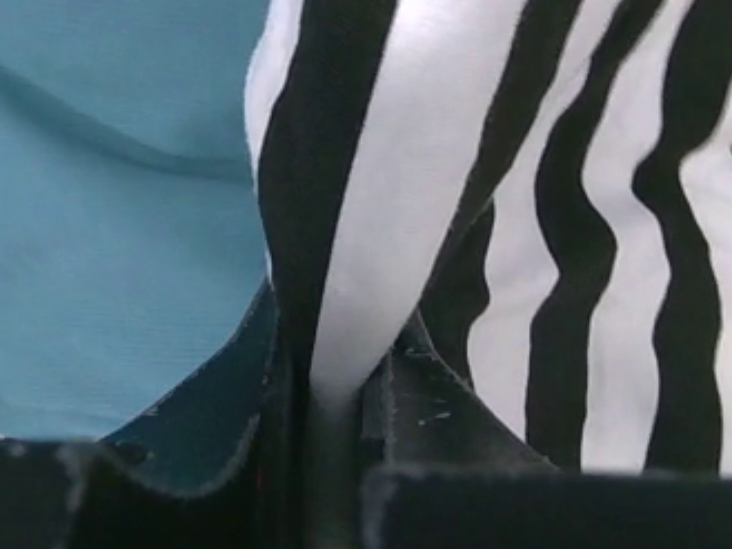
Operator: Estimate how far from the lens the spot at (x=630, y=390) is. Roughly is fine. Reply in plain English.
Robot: About 207 mm.
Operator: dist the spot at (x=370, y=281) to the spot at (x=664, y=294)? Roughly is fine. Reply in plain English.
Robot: Roughly 133 mm in a straight line.
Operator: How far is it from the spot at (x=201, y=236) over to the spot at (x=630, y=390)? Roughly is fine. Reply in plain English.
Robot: Roughly 109 mm.
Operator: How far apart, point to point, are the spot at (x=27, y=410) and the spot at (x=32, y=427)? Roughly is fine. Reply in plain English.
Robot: Approximately 5 mm.
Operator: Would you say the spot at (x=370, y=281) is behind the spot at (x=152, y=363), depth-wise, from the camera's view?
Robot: No.
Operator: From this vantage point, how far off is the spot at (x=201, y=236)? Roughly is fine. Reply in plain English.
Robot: That's 215 mm.
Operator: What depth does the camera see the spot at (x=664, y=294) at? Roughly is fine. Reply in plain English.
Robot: I'd say 213 mm.
